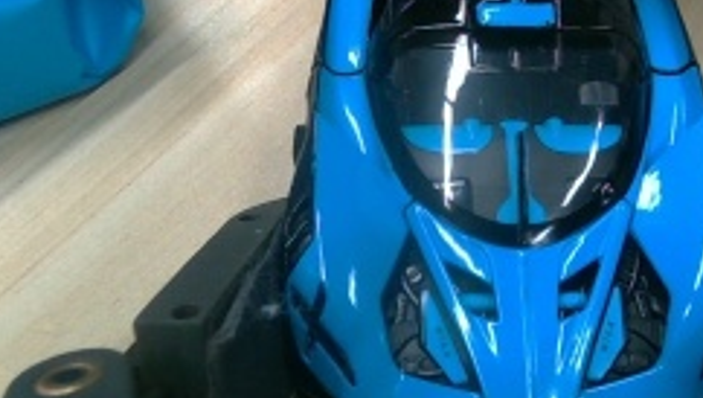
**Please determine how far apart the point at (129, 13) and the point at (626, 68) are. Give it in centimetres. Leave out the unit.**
9.5

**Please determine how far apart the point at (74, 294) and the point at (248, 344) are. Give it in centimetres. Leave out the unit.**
5.8

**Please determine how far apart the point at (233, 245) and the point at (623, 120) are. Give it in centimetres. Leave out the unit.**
5.4

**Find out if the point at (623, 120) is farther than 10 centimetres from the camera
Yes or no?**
no

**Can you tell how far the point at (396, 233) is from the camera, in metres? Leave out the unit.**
0.080

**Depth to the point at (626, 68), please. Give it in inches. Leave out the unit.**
3.3

